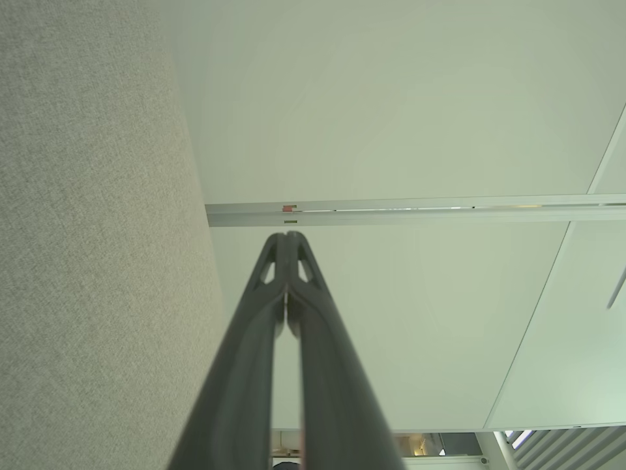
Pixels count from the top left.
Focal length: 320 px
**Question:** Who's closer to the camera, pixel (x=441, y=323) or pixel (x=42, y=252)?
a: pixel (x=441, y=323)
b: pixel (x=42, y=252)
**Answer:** b

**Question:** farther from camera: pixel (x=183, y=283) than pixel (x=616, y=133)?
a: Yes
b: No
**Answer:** b

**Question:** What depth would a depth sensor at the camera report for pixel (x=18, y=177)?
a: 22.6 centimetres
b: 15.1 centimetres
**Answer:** b

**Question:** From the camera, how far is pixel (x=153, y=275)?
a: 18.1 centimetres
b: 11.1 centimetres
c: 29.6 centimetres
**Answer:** c

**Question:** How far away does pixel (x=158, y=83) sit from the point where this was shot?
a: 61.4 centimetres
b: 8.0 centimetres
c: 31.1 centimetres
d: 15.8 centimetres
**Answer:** c

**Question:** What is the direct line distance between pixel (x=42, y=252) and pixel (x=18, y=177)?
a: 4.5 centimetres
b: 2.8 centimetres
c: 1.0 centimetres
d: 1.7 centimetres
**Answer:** a

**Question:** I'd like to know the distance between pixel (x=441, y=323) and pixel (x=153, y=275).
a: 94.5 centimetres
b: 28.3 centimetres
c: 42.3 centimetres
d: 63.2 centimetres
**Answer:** a

